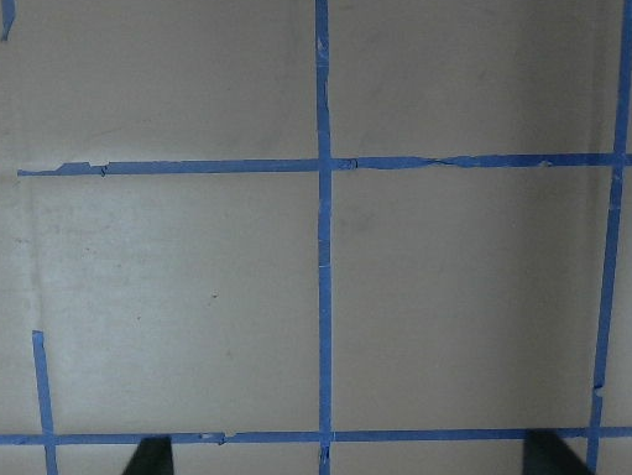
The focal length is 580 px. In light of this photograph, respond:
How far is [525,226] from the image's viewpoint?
48.2 cm

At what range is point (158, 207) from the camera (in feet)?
1.548

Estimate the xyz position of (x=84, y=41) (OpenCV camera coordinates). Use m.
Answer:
(-0.181, -0.154, 0.447)

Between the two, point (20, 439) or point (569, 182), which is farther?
point (20, 439)

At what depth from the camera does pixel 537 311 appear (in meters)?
0.495

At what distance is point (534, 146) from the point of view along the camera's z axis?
47.0 centimetres

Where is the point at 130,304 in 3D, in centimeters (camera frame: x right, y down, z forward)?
(-15.8, 5.7, 48.7)

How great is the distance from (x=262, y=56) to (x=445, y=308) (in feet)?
0.844

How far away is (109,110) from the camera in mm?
457

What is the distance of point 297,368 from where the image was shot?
50.0cm

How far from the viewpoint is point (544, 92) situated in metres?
0.462

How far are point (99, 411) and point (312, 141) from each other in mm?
301

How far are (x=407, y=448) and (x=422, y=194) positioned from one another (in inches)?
8.95

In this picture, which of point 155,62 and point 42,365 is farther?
point 42,365

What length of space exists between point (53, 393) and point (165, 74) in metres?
0.293

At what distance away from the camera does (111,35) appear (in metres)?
0.446

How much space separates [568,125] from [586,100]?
24mm

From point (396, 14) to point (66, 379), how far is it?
0.412 m

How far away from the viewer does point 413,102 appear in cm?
46.1

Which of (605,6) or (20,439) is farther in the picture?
(20,439)

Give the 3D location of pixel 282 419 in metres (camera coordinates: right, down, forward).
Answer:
(-0.030, 0.162, 0.509)
